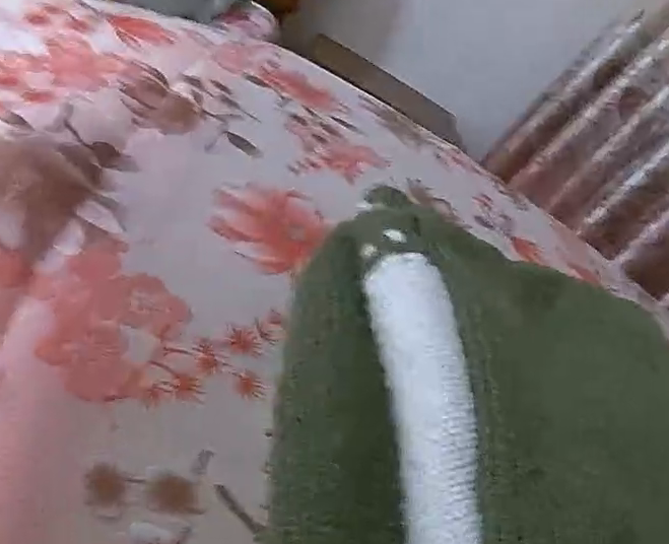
The spot at pixel column 606, row 233 and the spot at pixel column 160, row 264: which is further from the camera?
[A] the spot at pixel column 606, row 233 [B] the spot at pixel column 160, row 264
[A] the spot at pixel column 606, row 233
Range to the spot at pixel column 639, row 196?
[A] 1072 millimetres [B] 718 millimetres
[A] 1072 millimetres
Give the 3D distance separating the spot at pixel column 394, row 34 and the spot at pixel column 534, row 163.
[A] 942 millimetres [B] 361 millimetres [C] 1523 millimetres [D] 583 millimetres
[D] 583 millimetres
What is the distance between the spot at pixel column 160, row 264 and the spot at pixel column 606, row 233, measured point to point?
[A] 2038 millimetres [B] 1062 millimetres
[B] 1062 millimetres
Give me the depth of the spot at pixel column 394, row 34.
[A] 357 millimetres [B] 163 millimetres [C] 1723 millimetres [D] 785 millimetres
[C] 1723 millimetres
Tell me how far into the scene the spot at pixel column 534, row 163 sits, measured from the camera.
[A] 4611 millimetres [B] 3153 millimetres [C] 2157 millimetres [D] 1475 millimetres
[D] 1475 millimetres
The spot at pixel column 598, row 238 vs the spot at pixel column 331, row 93, which is nearer the lens?
[A] the spot at pixel column 331, row 93 [B] the spot at pixel column 598, row 238
[A] the spot at pixel column 331, row 93
